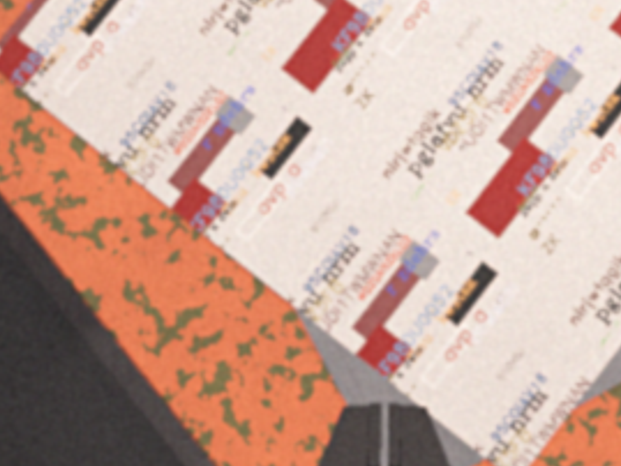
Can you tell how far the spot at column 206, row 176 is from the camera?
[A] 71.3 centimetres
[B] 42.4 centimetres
B
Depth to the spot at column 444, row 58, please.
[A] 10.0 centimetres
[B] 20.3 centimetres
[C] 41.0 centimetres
C
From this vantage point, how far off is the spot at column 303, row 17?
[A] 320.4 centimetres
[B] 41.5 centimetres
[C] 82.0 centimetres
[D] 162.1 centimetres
B
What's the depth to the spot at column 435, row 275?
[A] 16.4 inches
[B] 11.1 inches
A
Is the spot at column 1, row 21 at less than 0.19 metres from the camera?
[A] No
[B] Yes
A
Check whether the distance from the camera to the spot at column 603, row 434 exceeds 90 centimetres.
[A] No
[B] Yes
A
